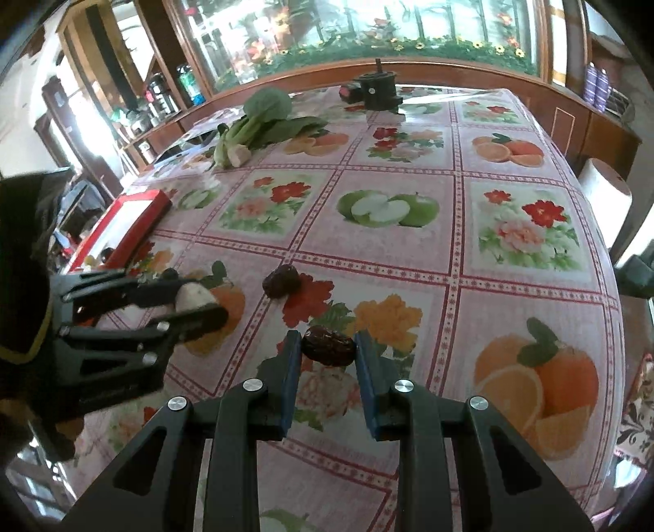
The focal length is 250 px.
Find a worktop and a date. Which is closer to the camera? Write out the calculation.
Worktop: pixel (409, 254), depth ≈ 16.6 cm
Date: pixel (328, 348), depth ≈ 11.5 cm
Depths: 11.5 < 16.6
Closer to the camera: date
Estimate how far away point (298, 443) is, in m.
0.114
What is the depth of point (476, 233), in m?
0.157
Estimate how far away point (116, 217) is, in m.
0.356
